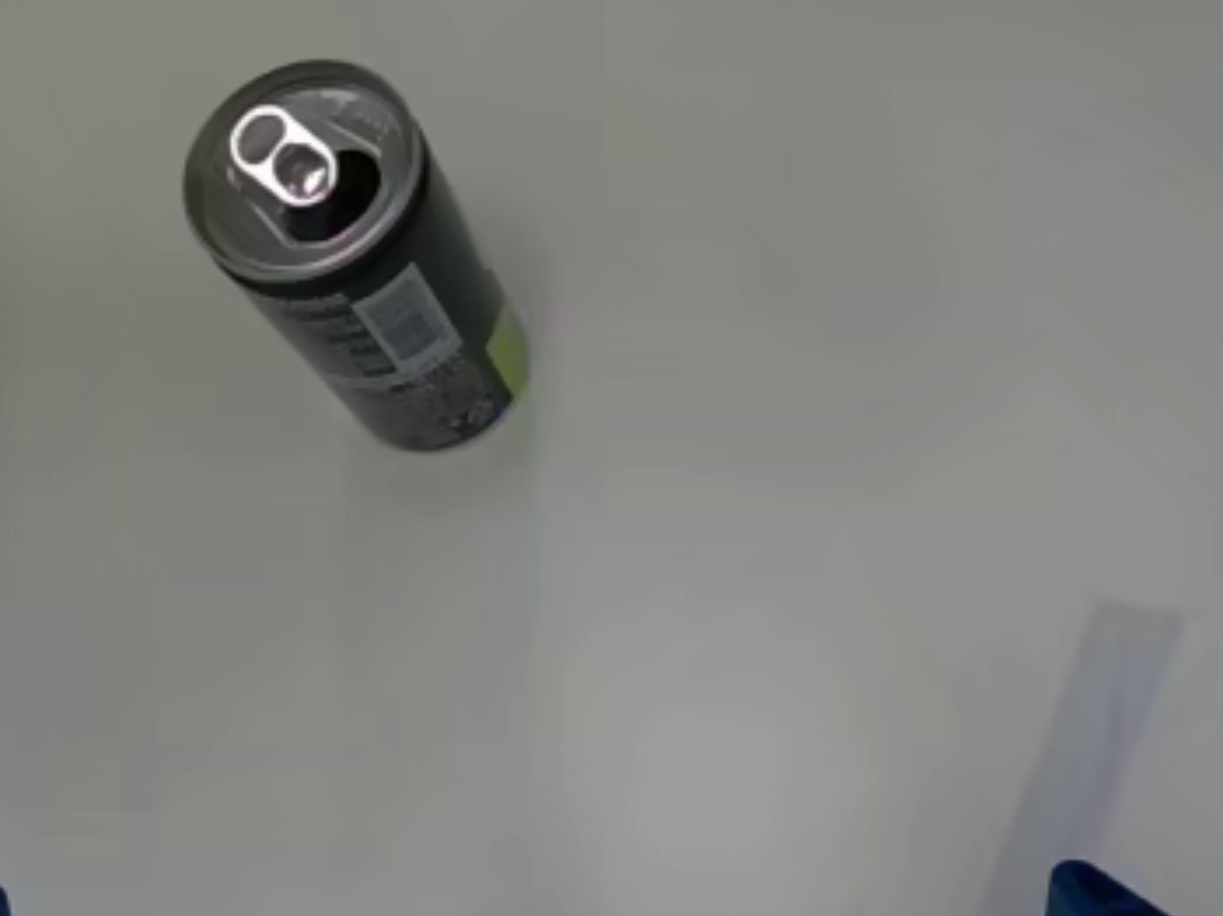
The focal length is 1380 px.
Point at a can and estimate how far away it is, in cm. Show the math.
Position in the image: (361, 270)
Edges: (260, 313), (456, 213)
Size in the image = √((456 - 260)² + (313 - 213)²) = 220 px
Actual size ≈ 4.8 cm
Distance from the camera = focal length × actual size / size in the image = 1380 × 4.8 / 220 = 30.1 cm
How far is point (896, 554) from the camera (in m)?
0.345
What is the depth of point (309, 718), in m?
0.365
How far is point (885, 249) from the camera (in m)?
0.368
